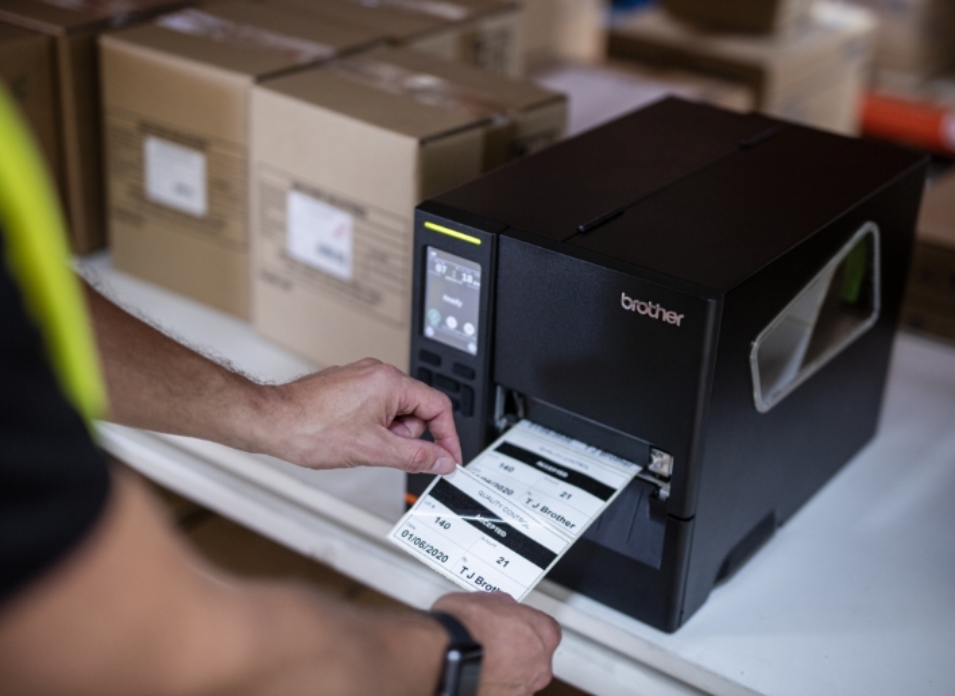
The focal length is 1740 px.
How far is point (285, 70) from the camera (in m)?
1.47
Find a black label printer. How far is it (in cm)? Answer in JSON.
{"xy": [672, 325], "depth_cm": 110.1}
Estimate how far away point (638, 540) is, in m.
1.19
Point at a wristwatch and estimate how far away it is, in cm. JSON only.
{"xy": [459, 658], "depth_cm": 102.3}
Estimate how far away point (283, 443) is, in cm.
118.7
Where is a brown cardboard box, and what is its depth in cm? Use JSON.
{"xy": [368, 189], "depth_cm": 137.3}
